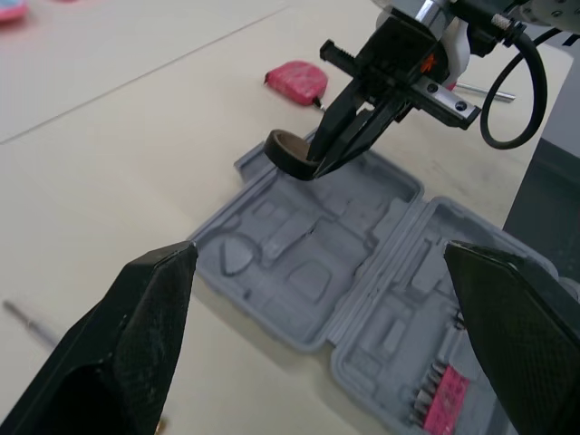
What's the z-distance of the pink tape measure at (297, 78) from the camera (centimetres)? 40
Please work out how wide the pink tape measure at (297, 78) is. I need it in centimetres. 7
